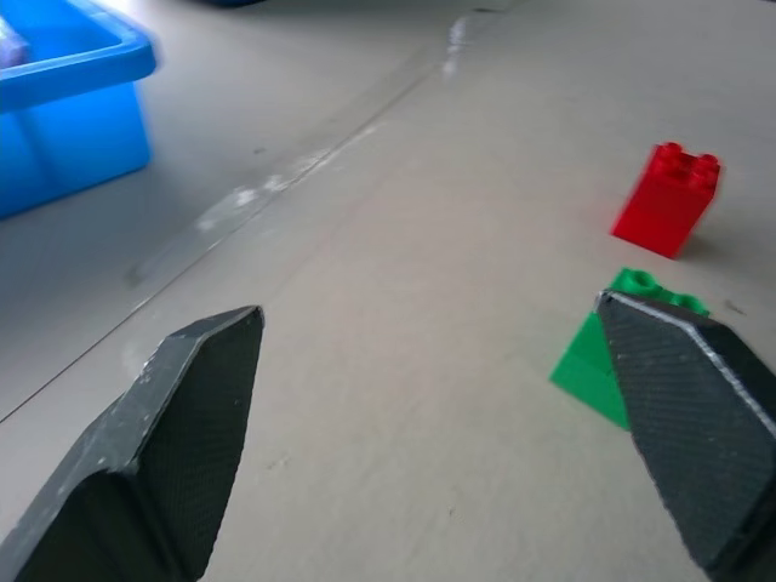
Planning a pinch grasp: is the red cube at <666, 201> narrower than the 54 mm finger gap?
A) No B) Yes
B)
Give an estimate of the overall length of the red cube at <666, 201>.
A) 31 mm B) 21 mm C) 70 mm D) 47 mm
D)
